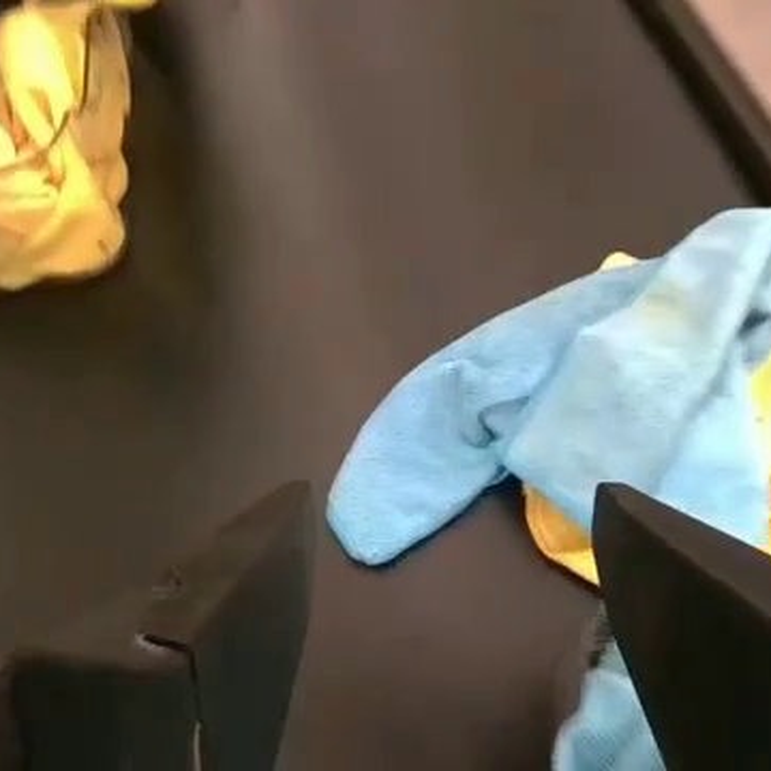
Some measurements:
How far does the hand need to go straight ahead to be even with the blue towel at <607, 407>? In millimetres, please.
189
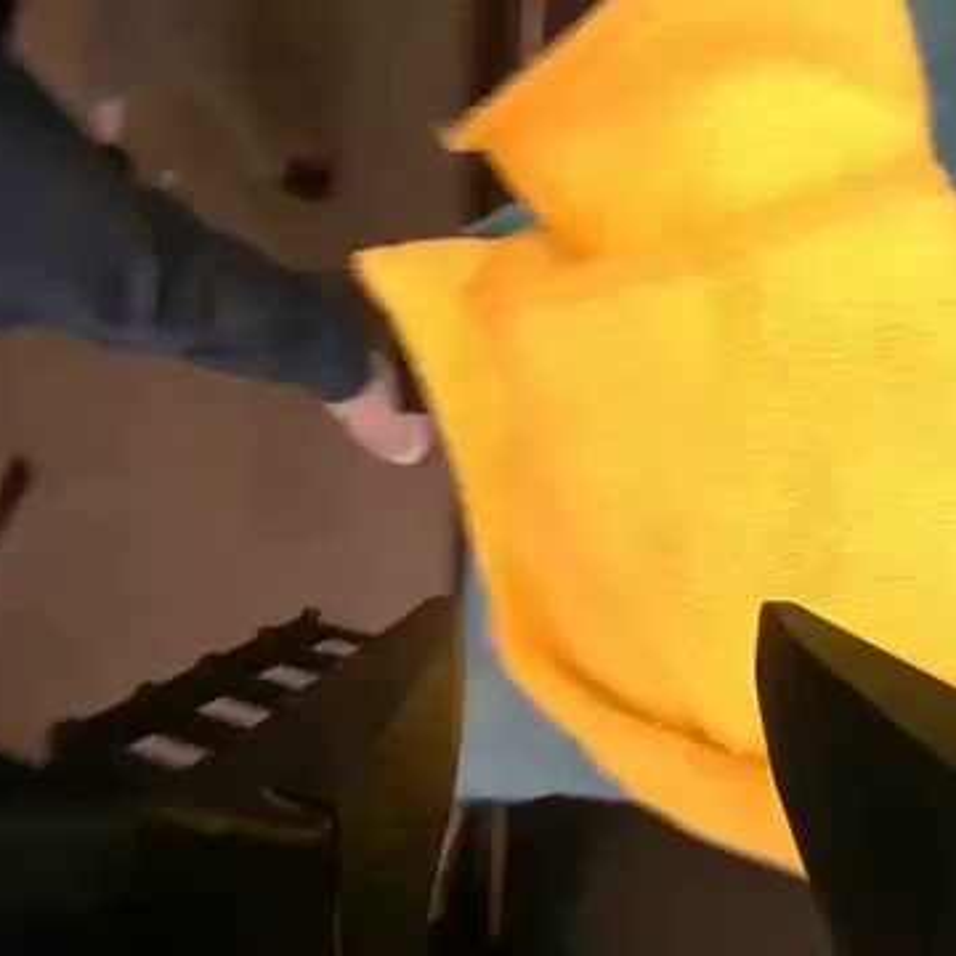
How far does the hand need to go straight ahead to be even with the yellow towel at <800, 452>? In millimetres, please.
41
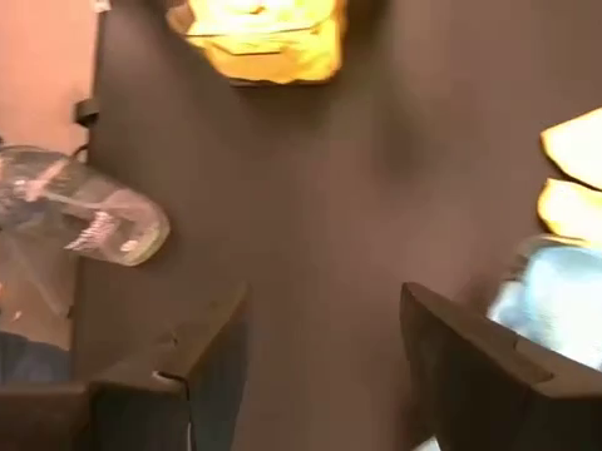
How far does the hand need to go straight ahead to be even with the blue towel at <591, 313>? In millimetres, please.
125
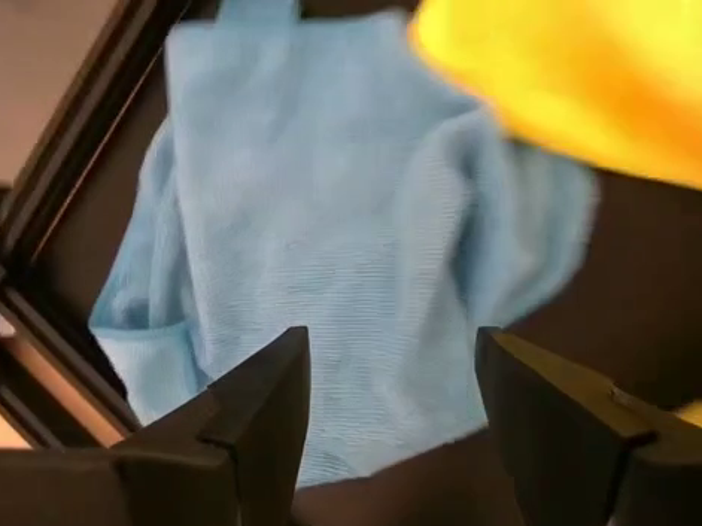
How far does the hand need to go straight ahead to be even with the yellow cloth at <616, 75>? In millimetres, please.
102
